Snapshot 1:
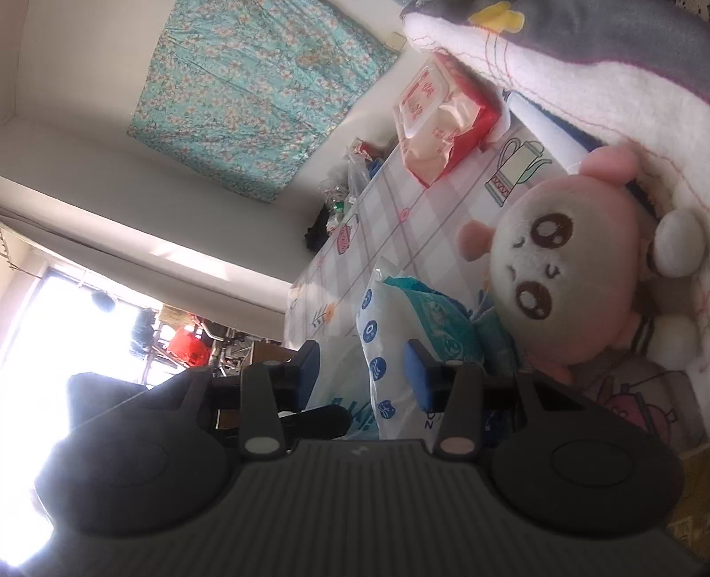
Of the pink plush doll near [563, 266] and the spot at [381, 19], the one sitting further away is the spot at [381, 19].
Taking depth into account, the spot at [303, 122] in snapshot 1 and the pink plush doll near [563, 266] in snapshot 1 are 6 feet apart.
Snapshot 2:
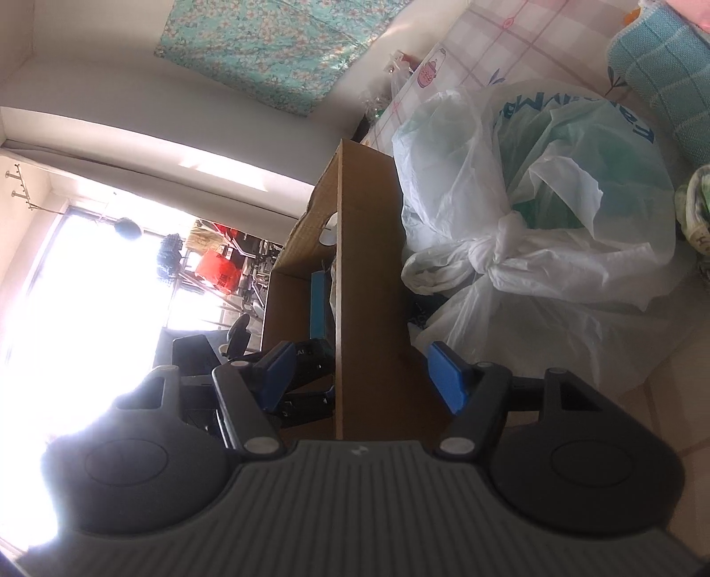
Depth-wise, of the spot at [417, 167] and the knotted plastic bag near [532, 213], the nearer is the knotted plastic bag near [532, 213].
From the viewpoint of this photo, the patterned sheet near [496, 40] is 1 foot away.
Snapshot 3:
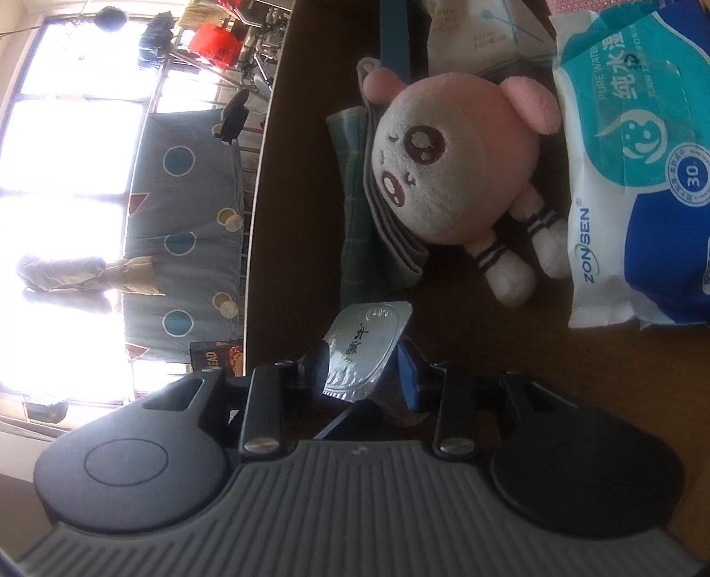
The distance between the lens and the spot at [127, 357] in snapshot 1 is 8 feet.
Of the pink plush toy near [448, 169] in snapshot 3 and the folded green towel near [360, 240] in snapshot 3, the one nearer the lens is the pink plush toy.
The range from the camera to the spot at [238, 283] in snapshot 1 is 6 feet.
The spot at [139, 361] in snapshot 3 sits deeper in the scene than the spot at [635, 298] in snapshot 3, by 6 feet.
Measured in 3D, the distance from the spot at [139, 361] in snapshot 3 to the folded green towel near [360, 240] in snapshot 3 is 8 feet.
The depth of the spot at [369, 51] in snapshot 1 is 5 feet.
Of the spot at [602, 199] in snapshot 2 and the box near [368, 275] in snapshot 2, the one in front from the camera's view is the spot at [602, 199] in snapshot 2.
